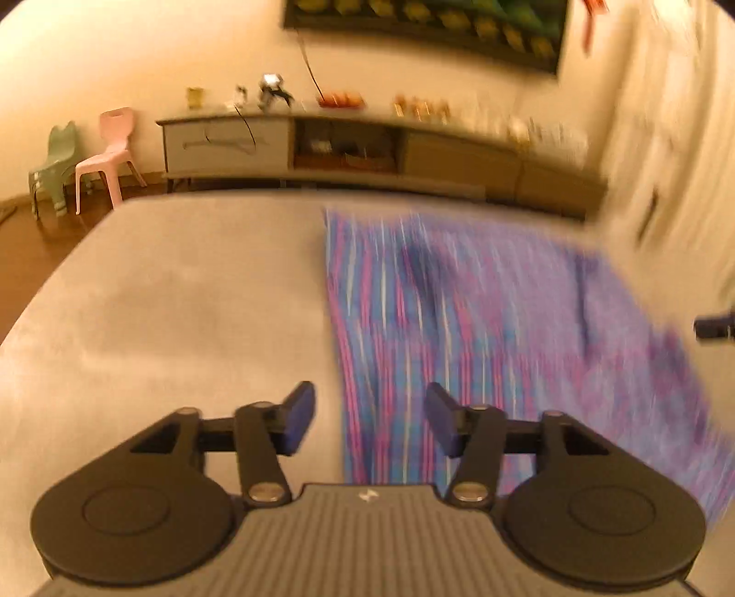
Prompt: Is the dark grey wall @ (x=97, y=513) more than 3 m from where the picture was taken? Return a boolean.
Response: There isn't a dark grey wall in this view.

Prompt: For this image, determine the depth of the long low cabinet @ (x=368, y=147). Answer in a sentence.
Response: Its depth is about 1.45 m.

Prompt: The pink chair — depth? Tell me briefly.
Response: 1.29 m from the camera.

